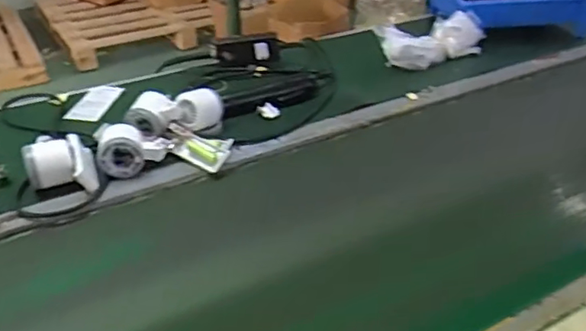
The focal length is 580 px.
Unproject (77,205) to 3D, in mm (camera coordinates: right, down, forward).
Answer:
(-276, 51, 742)

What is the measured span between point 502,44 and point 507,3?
102 mm

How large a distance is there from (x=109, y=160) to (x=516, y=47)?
78.1cm

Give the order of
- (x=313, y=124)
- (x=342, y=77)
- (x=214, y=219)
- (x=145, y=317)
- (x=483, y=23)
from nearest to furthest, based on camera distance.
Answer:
(x=145, y=317) < (x=214, y=219) < (x=313, y=124) < (x=342, y=77) < (x=483, y=23)

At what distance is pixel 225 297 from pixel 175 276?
0.07 metres

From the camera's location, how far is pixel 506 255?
0.68 metres

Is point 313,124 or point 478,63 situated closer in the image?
point 313,124

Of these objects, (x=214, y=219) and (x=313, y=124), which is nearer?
(x=214, y=219)

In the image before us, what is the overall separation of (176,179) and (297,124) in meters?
0.22

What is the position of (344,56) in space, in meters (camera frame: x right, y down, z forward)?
(0.100, -0.211, 1.118)

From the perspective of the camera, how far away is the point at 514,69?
106.2 cm

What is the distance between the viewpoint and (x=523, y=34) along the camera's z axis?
1132 millimetres

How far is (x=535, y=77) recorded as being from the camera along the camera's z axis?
1.06 metres

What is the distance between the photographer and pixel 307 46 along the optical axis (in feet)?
3.62

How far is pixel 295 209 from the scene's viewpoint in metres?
0.78

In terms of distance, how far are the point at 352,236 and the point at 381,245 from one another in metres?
0.04

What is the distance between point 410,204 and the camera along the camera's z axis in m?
0.76

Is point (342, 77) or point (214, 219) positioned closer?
point (214, 219)

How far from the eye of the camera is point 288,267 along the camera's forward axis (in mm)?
699

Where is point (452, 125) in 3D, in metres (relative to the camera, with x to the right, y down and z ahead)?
(0.260, -0.065, 0.939)

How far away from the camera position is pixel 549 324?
0.56 meters

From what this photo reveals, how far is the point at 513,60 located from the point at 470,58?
0.08 meters

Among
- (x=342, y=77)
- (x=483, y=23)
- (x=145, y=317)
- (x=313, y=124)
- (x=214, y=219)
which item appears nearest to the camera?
(x=145, y=317)
